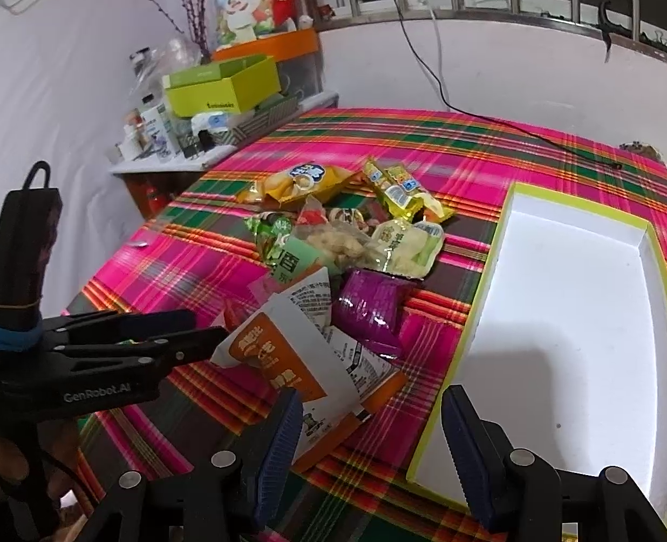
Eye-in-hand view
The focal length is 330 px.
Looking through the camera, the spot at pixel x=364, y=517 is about 13.9 centimetres away.
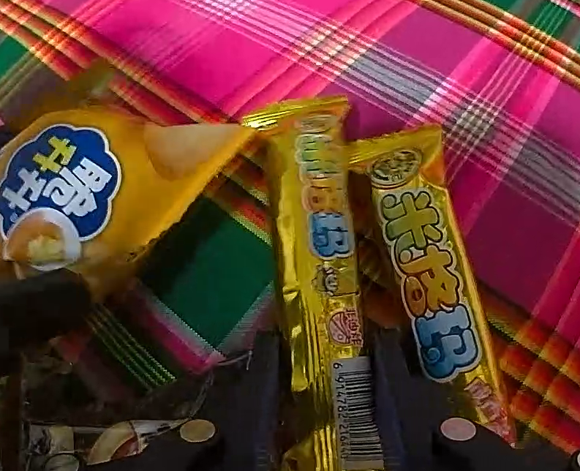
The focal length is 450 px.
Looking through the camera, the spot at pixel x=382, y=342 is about 10.7 centimetres away.
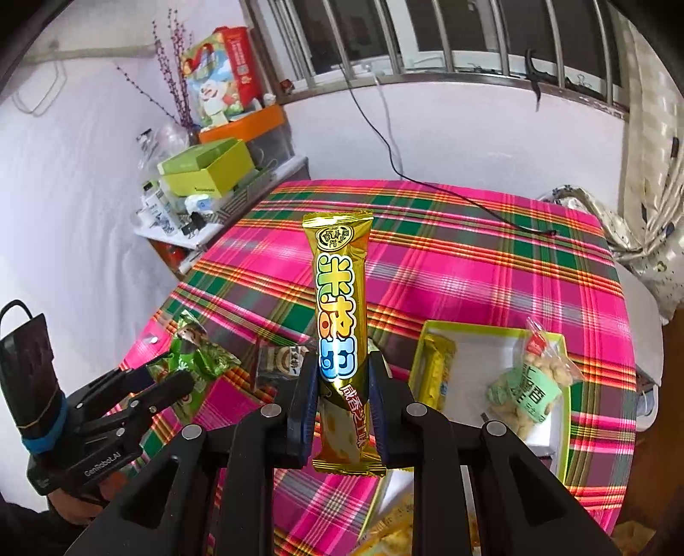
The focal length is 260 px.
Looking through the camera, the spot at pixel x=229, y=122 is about 61.2 centimetres away.
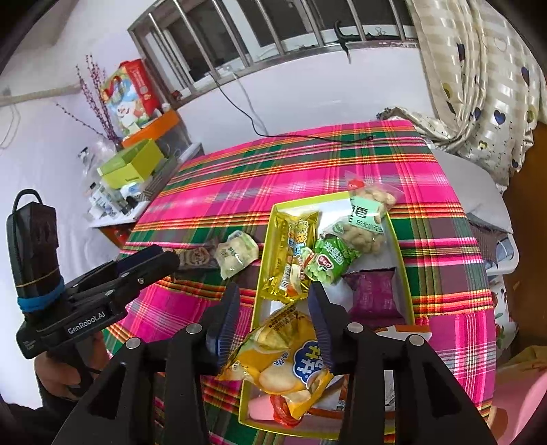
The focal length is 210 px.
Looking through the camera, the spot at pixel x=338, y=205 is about 28.4 centimetres away.
